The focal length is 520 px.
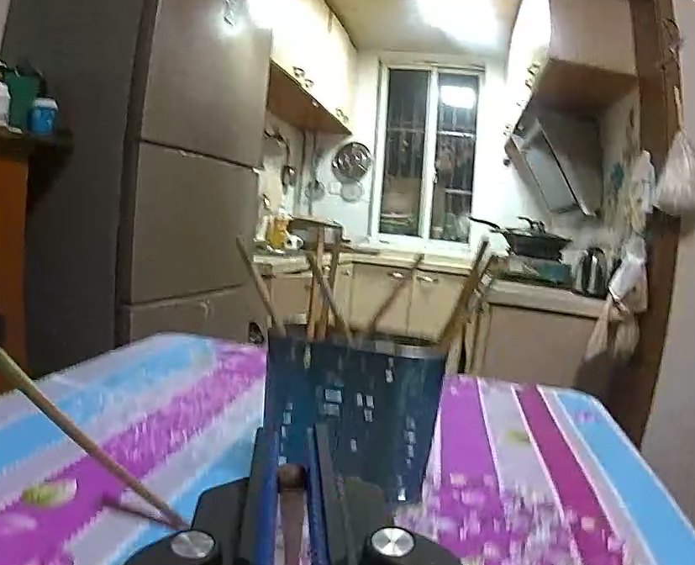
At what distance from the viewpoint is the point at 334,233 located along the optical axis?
3283 mm

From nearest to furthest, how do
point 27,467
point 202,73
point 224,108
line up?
point 27,467, point 202,73, point 224,108

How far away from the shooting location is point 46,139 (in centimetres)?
94.4

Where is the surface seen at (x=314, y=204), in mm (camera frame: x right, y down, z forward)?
(-236, -574, 3777)

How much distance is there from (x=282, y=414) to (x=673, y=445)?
1.555 metres

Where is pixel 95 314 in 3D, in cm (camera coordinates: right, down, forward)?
(-55.2, 6.4, 103.8)

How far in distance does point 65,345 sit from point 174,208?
413 millimetres

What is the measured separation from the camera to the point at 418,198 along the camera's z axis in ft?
12.464

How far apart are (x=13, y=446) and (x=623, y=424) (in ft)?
5.676

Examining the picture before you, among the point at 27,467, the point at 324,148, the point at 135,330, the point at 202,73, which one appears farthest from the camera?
the point at 324,148

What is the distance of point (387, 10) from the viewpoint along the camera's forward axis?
2.865 m

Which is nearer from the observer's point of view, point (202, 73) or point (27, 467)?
point (27, 467)

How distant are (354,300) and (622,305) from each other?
207.4cm

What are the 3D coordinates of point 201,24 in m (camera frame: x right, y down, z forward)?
(-0.334, -0.628, 1.098)

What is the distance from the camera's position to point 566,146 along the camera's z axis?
2.222 meters

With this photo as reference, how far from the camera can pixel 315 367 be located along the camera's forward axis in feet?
1.299

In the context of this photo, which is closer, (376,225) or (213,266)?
(213,266)

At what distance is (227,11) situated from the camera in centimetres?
118.8

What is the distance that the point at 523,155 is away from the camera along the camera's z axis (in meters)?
2.925

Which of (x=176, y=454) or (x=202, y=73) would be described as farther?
(x=202, y=73)

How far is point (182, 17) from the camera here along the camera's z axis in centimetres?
102.4

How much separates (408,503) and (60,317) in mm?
985
